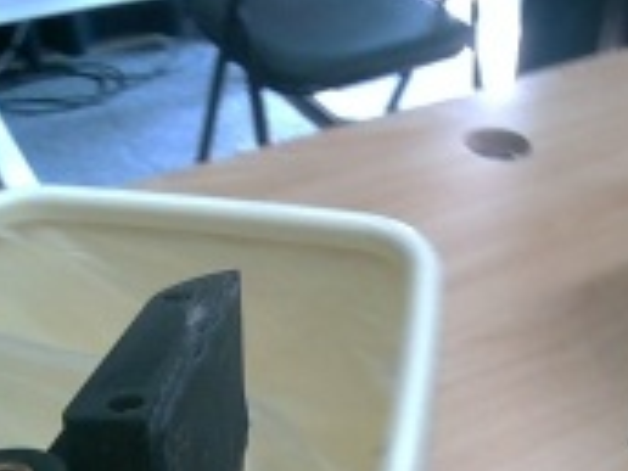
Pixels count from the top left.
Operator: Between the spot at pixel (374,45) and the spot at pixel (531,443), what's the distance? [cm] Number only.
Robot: 91.2
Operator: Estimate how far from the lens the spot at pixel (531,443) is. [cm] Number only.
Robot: 36.0
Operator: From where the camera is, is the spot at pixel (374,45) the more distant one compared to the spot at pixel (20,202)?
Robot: yep
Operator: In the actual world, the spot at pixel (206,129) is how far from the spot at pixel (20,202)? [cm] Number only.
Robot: 112.2
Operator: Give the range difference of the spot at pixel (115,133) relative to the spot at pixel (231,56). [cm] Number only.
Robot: 70.6
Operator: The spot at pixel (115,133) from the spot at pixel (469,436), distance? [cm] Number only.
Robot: 166.8
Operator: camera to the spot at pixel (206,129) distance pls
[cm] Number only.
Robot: 137.4
